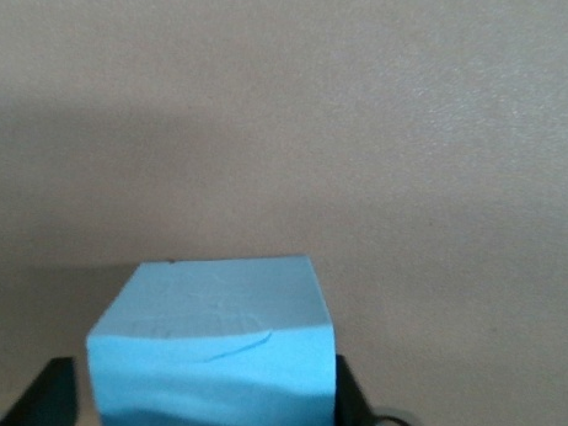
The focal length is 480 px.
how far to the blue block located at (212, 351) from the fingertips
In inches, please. Around 2.0 inches, I'd say.
